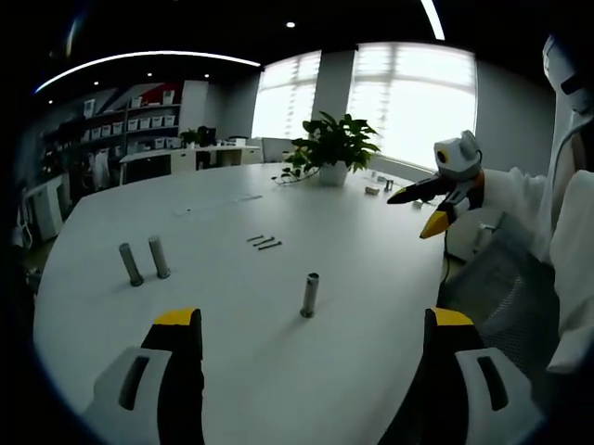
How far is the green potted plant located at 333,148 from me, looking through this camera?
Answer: About 84.5 centimeters
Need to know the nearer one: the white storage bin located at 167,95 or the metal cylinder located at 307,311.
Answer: The metal cylinder
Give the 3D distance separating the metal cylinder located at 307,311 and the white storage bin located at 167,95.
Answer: About 566.9 centimeters
